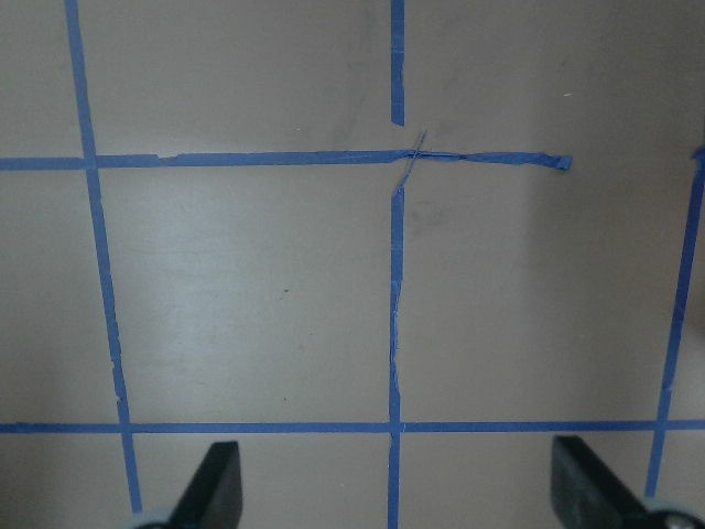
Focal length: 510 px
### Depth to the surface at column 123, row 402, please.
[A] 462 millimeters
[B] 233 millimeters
[A]

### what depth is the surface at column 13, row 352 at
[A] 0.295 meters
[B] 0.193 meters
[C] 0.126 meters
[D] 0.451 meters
[D]

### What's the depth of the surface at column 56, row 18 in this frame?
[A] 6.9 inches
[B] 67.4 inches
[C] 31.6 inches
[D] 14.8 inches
[D]

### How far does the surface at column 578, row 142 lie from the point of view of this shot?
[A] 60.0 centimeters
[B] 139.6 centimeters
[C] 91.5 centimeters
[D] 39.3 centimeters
[D]

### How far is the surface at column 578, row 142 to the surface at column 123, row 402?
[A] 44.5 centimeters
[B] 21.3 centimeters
[A]

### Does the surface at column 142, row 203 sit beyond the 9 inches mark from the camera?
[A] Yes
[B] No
[A]

